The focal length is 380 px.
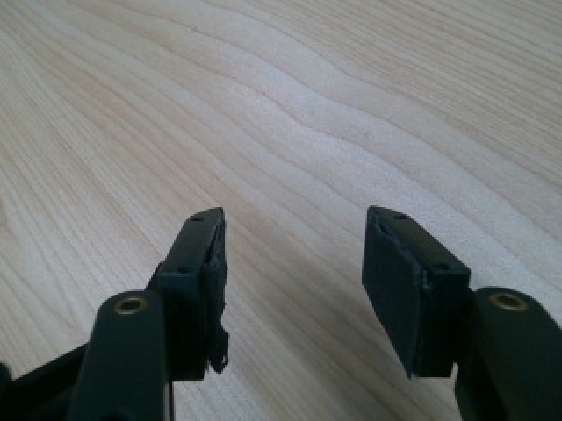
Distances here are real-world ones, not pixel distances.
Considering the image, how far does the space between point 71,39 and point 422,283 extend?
0.186m

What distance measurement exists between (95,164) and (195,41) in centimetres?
6.8

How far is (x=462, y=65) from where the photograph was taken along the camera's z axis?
0.142 m

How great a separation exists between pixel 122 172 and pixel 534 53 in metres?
0.158

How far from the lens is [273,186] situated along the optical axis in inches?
5.30

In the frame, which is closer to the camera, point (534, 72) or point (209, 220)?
point (209, 220)

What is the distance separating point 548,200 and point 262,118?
99 millimetres

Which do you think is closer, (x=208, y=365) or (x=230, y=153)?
(x=208, y=365)

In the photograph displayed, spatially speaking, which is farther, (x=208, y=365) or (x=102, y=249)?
(x=102, y=249)

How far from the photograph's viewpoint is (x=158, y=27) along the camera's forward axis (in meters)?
0.168

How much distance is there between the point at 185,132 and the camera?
14.7 cm

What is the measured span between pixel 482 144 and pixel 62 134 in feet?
0.527

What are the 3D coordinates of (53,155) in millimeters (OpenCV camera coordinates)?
(-93, -23, 151)

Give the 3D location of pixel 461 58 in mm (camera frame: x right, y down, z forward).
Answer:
(66, -56, 144)

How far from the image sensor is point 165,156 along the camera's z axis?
14.4 cm

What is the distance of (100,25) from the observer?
6.83 inches

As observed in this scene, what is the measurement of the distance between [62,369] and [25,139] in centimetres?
13.3

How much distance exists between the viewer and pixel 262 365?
0.115 metres

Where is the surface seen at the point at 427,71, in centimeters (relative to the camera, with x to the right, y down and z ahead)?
(5.4, -5.2, 14.4)

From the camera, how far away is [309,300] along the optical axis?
0.120 m

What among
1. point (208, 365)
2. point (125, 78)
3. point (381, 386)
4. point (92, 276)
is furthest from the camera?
point (125, 78)

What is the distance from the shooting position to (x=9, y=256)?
13.7 cm

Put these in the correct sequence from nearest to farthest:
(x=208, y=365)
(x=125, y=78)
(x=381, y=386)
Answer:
(x=208, y=365) < (x=381, y=386) < (x=125, y=78)
